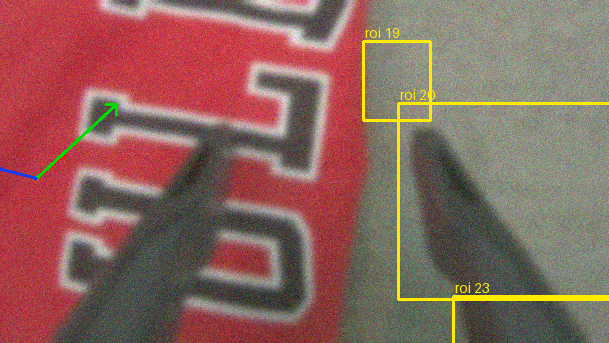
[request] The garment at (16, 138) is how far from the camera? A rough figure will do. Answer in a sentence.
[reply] The garment at (16, 138) appears at a camera distance of 5 in.
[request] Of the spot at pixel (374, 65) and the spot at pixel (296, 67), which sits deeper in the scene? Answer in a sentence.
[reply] Of the spot at pixel (374, 65) and the spot at pixel (296, 67), the one sitting further away is the spot at pixel (374, 65).
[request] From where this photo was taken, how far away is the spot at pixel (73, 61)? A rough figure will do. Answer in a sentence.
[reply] The range from the camera to the spot at pixel (73, 61) is 5 in.
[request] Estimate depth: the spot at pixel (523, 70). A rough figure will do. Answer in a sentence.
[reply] From the viewpoint of this photo, the spot at pixel (523, 70) is 5 in away.
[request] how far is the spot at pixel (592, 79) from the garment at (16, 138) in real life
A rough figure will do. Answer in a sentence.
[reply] Measured in 3D, the distance from the garment at (16, 138) to the spot at pixel (592, 79) is 6 in.
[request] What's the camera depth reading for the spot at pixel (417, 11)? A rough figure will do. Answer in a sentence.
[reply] The estimated depth of the spot at pixel (417, 11) from the camera is 5 in.
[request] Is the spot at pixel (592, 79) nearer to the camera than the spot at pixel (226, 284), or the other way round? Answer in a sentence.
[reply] For the spot at pixel (226, 284) versus the spot at pixel (592, 79), closer to the camera is the spot at pixel (226, 284).
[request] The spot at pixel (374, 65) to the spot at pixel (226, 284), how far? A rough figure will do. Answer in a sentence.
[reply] From the spot at pixel (374, 65) to the spot at pixel (226, 284) it is 3 in.
